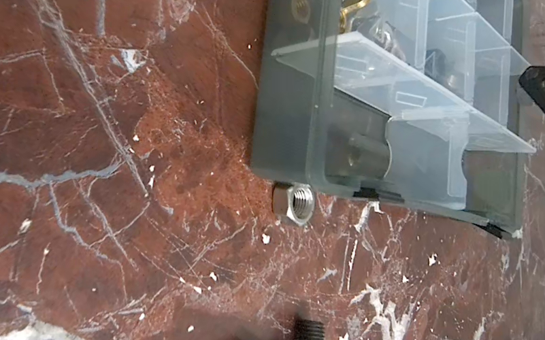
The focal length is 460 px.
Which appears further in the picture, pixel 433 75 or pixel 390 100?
pixel 433 75

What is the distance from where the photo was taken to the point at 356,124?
33.5 cm

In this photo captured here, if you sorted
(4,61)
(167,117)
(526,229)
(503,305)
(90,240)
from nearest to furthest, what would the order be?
(4,61) < (90,240) < (167,117) < (503,305) < (526,229)

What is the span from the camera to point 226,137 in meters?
0.240

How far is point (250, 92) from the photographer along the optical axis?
252mm

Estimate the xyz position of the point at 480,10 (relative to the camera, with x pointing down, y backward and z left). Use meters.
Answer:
(-0.126, -0.409, -0.167)

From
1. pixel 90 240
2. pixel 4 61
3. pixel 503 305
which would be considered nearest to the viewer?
pixel 4 61

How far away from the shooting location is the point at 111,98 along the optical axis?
18.6 centimetres

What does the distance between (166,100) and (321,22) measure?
8.4 cm

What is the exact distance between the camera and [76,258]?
0.178 meters

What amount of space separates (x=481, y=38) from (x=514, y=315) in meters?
0.361

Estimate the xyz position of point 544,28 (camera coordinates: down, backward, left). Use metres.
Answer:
(-0.188, -0.706, -0.367)

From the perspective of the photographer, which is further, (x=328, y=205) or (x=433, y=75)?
(x=433, y=75)

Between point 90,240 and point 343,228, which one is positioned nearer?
point 90,240

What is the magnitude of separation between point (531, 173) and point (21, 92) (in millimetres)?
650

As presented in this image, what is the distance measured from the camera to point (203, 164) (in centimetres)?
22.8

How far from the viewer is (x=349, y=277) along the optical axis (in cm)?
33.5

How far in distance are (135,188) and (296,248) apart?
122 mm

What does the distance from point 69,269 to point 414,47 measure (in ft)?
0.701

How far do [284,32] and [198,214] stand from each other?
101 millimetres

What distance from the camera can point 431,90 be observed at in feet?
0.940

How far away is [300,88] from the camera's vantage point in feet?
0.755

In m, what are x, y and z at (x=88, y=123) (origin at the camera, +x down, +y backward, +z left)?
(-0.018, -0.179, 0.077)
